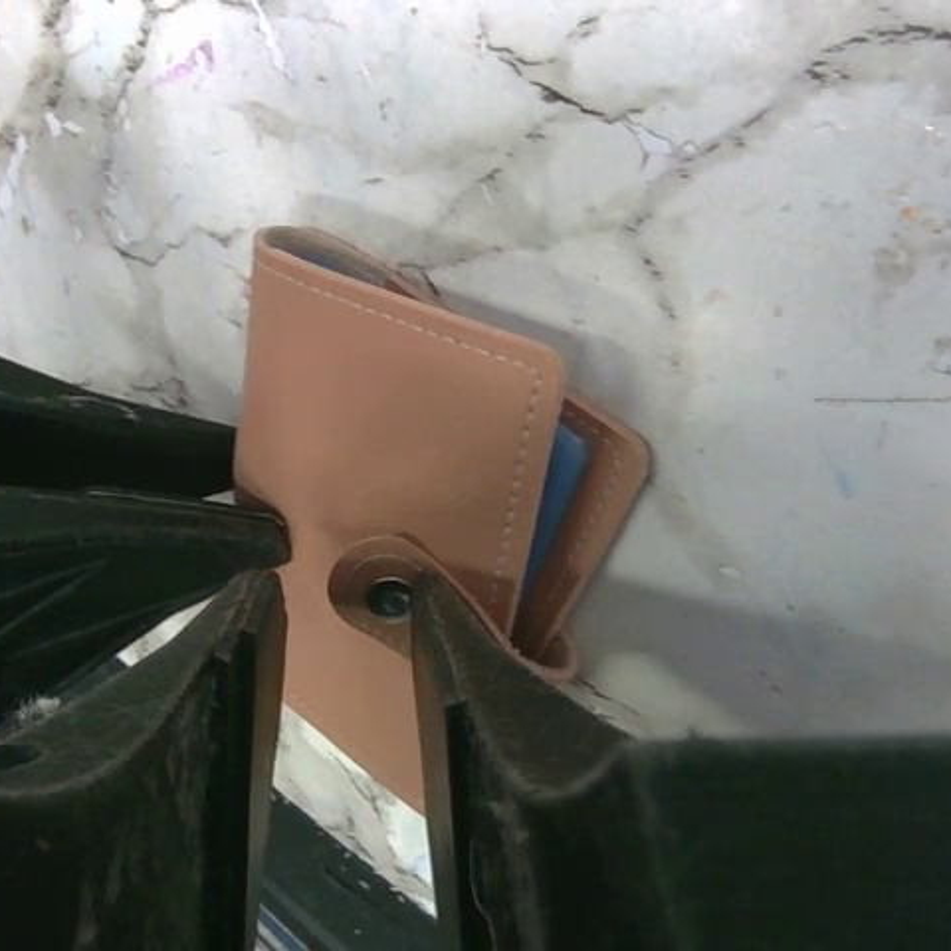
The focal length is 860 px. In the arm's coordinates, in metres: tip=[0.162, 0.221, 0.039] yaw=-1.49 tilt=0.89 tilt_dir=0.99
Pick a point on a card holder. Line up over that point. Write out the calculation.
Card holder: pixel (409, 405)
Spot straight below the gripper: (380, 573)
Gap right in the image: about 0.004 m
Gap up in the image: about 0.032 m
Image right, in the arm's axes = (cos(yaw), sin(yaw)) = (cos(-1.49), sin(-1.49)) = (0.081, -0.997)
Image up, in the arm's axes = (-sin(yaw), cos(yaw)) = (0.997, 0.081)
Move = gap right * image right + gap up * image up = 0.004 * (0.081, -0.997) + 0.032 * (0.997, 0.081) = (0.032, -0.001) m
Target = tip + move = (0.162, 0.221) + (0.032, -0.001) = (0.194, 0.220) m
Distance to move = sqrt(0.032^2 + (-0.001)^2) = 0.032 m
Lined up before moving (within 0.02 m)? 0.032 >= 0.02, so no
